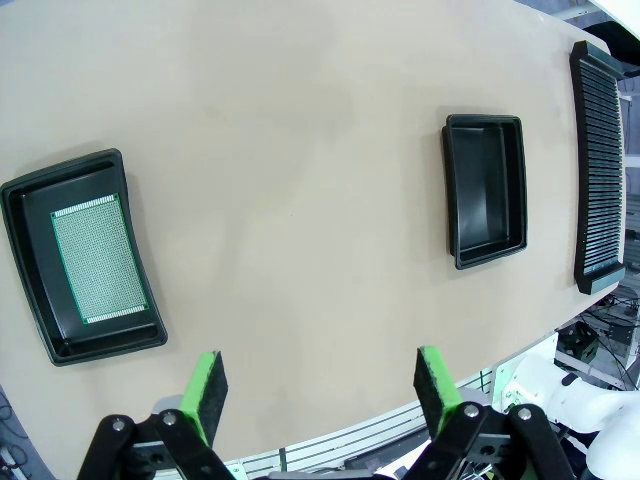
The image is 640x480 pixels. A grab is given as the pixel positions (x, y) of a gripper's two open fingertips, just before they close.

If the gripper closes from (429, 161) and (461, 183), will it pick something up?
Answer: Yes

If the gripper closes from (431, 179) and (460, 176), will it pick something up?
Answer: Yes

